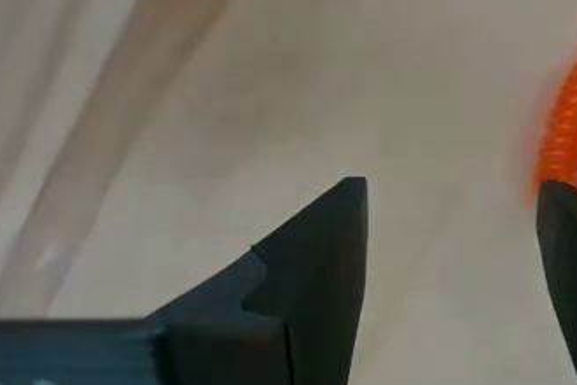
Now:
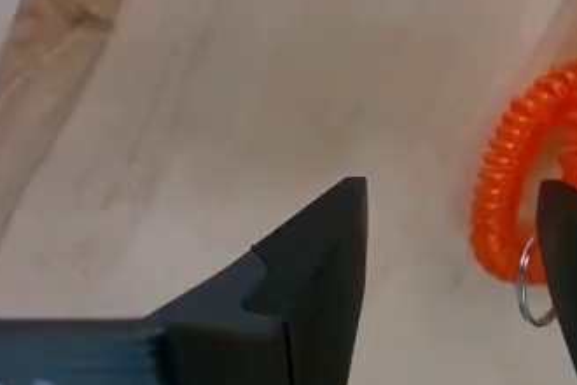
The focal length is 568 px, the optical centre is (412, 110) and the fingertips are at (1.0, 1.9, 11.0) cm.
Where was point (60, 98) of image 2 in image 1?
[190, 32]
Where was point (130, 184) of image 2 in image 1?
[238, 120]
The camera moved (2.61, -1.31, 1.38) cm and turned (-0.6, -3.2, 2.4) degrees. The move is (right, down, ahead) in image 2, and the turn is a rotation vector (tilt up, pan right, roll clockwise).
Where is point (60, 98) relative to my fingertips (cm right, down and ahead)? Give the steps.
Same point in image 1: (190, 32)
Lens distortion: small
Without the rotation = (190, 32) rotated by (0.6, 3.2, -2.4) degrees = (222, 36)
Disparity in x = 222 − 60 = 162 px
Pixels from centre = 222 − 412 = -190 px
Depth = (focal length × move right − pixels from centre × move ahead) ÷ disparity = (568 × 2.61 − (-190) × 1.38) ÷ 162 = (1482.48 − (-262.2)) ÷ 162 = 1744.68 ÷ 162 = 10.8 cm
Right of the camera = (x − centre x) × depth ÷ focal length = (60 − 412) × 10.8 ÷ 568 = -6.7 cm
Down from the camera = (y − centre y) × depth ÷ focal length = (98 − 110) × 10.8 ÷ 568 = -0.2 cm
From the fingertips = (right, down, depth) − fingertips = (-6.7, -0.2, 10.8) − (1.0, 1.9, 11.0) = (-7.7, -2.1, -0.2) cm
Between the fingers? no
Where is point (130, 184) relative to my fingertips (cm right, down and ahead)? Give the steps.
Same point in image 1: (238, 120)
Lens distortion: small
Without the rotation = (238, 120) rotated by (0.6, 3.2, -2.4) degrees = (273, 120)
Disparity in x = 273 − 130 = 143 px
Pixels from centre = 273 − 412 = -139 px
Depth = (focal length × move right − pixels from centre × move ahead) ÷ disparity = (568 × 2.61 − (-139) × 1.38) ÷ 143 = (1482.48 − (-191.82)) ÷ 143 = 1674.3 ÷ 143 = 11.7 cm
Right of the camera = (x − centre x) × depth ÷ focal length = (130 − 412) × 11.7 ÷ 568 = -5.8 cm
Down from the camera = (y − centre y) × depth ÷ focal length = (184 − 110) × 11.7 ÷ 568 = 1.5 cm
From the fingertips = (right, down, depth) − fingertips = (-5.8, 1.5, 11.7) − (1.0, 1.9, 11.0) = (-6.8, -0.4, 0.7) cm
Between the fingers? no
